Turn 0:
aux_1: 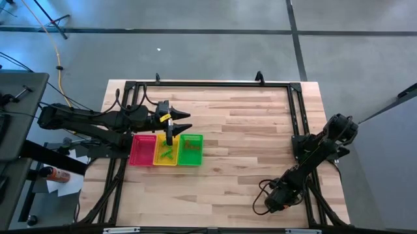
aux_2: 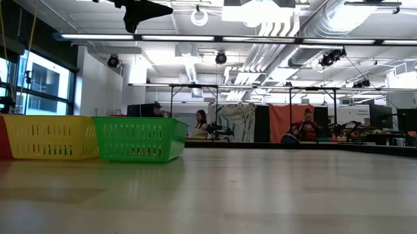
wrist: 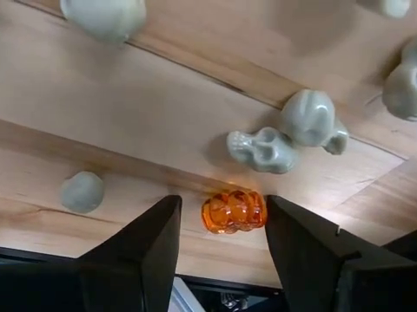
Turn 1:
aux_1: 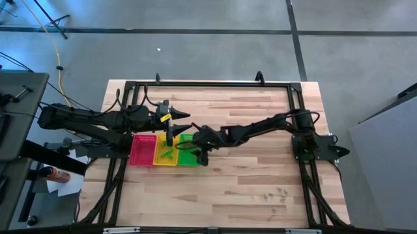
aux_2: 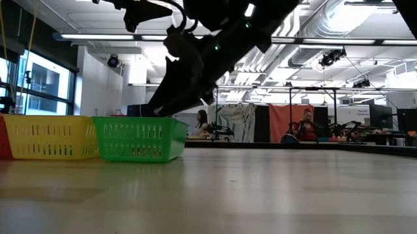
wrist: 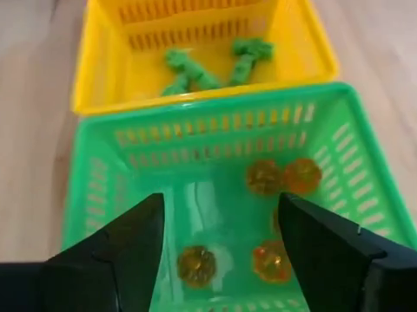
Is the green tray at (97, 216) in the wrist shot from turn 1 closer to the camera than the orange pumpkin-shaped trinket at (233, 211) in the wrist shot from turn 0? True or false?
False
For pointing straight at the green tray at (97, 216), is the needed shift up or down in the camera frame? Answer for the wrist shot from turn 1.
down
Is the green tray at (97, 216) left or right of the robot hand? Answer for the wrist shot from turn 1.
left
